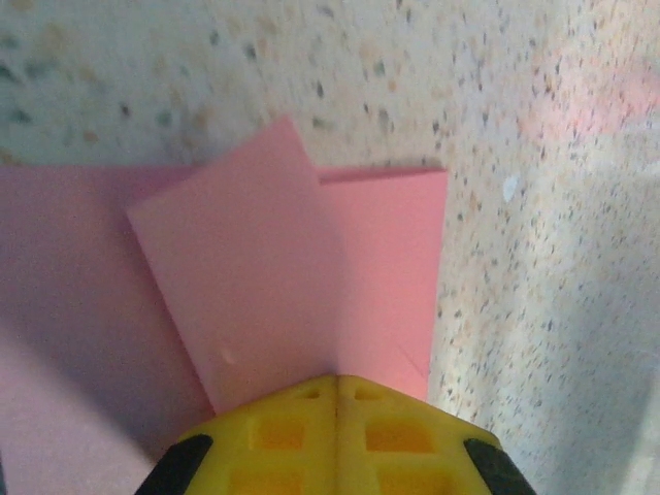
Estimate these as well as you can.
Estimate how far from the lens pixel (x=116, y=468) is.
2.6 in
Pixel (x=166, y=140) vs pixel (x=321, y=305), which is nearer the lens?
Pixel (x=166, y=140)
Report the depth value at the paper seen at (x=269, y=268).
3.1 in
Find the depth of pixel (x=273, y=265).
3.2 in
